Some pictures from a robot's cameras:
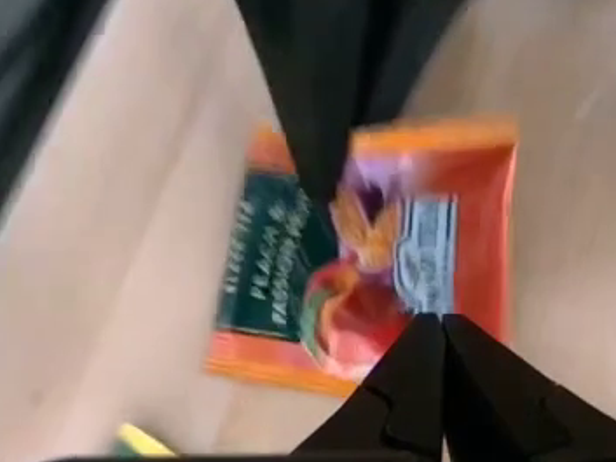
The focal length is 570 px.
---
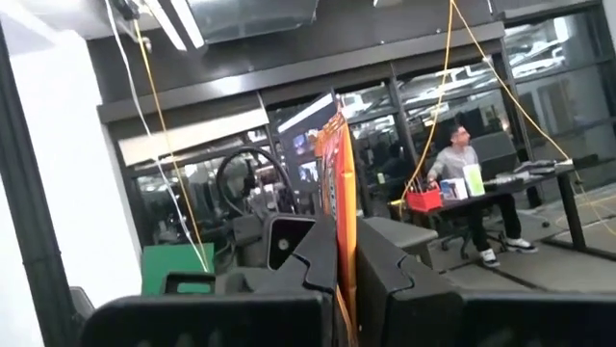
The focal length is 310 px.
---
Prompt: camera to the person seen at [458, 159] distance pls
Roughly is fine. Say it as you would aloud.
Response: Two thousand four hundred eighty-one millimetres

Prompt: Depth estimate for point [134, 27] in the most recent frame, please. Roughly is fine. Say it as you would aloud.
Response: Two thousand nine hundred five millimetres

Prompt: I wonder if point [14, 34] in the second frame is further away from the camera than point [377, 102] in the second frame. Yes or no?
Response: No

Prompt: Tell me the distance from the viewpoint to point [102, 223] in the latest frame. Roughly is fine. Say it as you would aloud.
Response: Two thousand six hundred seventy-seven millimetres

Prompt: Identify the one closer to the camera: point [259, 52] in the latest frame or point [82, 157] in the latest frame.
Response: Point [82, 157] in the latest frame

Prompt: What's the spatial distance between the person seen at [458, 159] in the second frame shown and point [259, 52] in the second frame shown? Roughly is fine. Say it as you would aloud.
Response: Two thousand one hundred forty-eight millimetres

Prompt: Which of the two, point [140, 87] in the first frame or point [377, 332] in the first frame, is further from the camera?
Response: Point [140, 87] in the first frame

